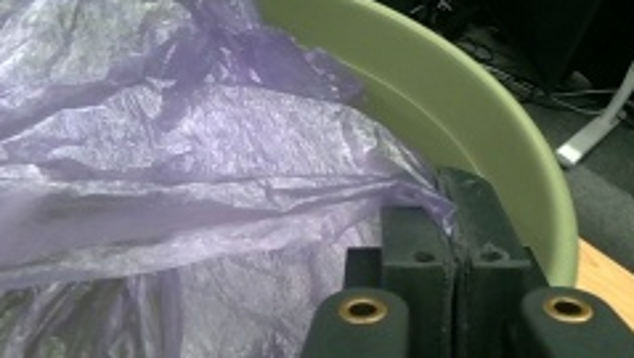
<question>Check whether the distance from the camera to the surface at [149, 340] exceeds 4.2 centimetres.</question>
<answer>Yep</answer>
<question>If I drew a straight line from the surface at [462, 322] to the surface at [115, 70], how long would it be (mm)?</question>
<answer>It comes to 97 millimetres.</answer>
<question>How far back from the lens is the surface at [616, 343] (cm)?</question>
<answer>Depth: 5.9 centimetres.</answer>
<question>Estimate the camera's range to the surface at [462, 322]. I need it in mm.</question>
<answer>It's roughly 77 millimetres from the lens.</answer>
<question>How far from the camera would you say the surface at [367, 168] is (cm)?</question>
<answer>11.5 centimetres from the camera.</answer>
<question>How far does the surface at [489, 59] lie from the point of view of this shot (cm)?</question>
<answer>Roughly 200.5 centimetres.</answer>
